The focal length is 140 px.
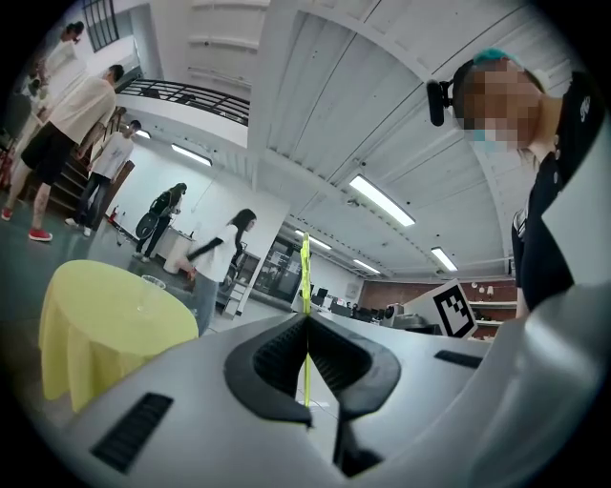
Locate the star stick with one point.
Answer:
(305, 276)

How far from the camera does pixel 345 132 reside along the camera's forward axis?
1.448 meters

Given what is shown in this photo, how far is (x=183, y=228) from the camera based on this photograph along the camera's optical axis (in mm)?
2481

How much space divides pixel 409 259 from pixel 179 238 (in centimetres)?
547.8

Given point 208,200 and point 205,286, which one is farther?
point 208,200

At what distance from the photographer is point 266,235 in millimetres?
3102

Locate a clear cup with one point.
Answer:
[150, 284]

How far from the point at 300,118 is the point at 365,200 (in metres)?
1.664

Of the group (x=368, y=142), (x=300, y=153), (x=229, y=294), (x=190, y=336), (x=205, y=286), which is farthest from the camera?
(x=229, y=294)

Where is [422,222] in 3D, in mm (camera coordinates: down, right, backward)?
(-362, 2143, -2187)

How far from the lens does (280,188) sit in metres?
3.029

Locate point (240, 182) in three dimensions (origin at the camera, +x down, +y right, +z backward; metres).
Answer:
(-1.395, -1.490, -3.053)

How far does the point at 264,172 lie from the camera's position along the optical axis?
2.712 metres

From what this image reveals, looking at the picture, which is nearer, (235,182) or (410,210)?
(410,210)

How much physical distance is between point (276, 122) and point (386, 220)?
8.357 ft

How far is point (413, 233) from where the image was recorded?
2.559m

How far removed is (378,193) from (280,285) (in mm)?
4347

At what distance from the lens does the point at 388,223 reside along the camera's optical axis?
8.814 feet

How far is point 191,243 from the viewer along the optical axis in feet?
7.390
